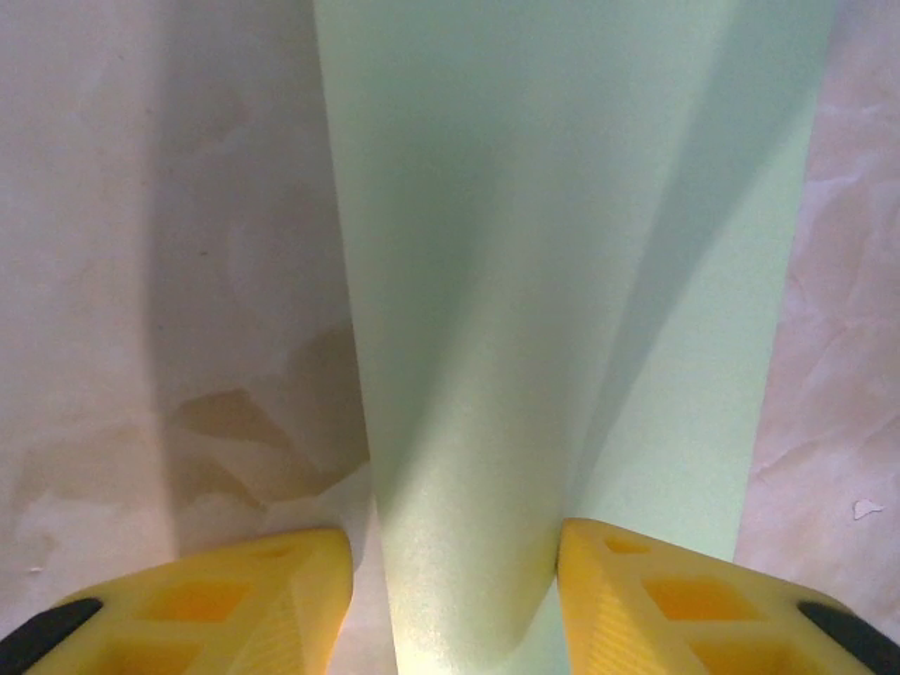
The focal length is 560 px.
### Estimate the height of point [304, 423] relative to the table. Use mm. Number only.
0

